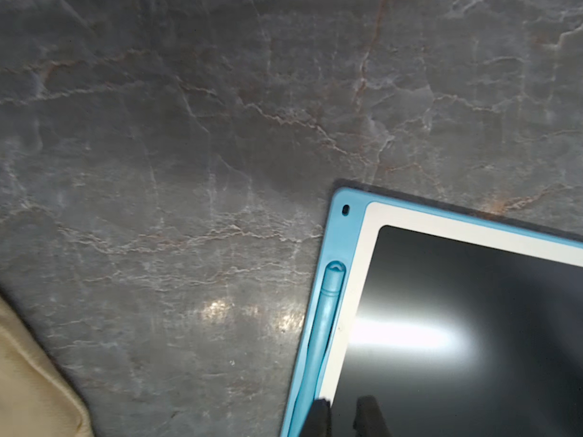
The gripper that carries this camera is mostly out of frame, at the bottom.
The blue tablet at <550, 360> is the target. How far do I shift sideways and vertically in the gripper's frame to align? Right: 12.6 centimetres, down: 5.8 centimetres.
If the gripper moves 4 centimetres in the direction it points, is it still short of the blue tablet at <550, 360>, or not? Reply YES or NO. YES.
